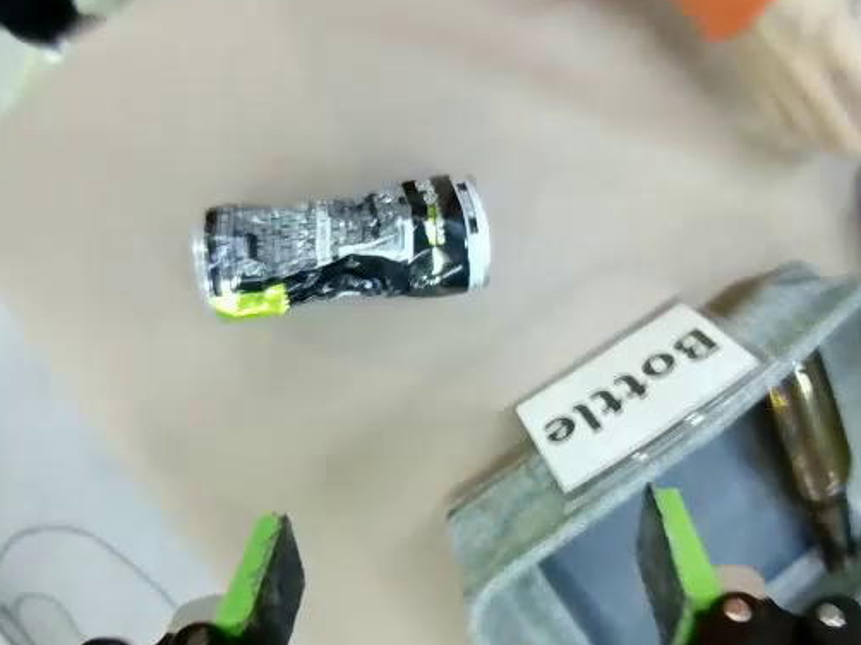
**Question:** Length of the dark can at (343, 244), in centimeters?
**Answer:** 13.1 cm

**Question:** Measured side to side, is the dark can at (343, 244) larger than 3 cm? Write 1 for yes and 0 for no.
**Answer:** 1

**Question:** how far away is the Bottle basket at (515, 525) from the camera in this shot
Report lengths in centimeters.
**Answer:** 27.5 cm

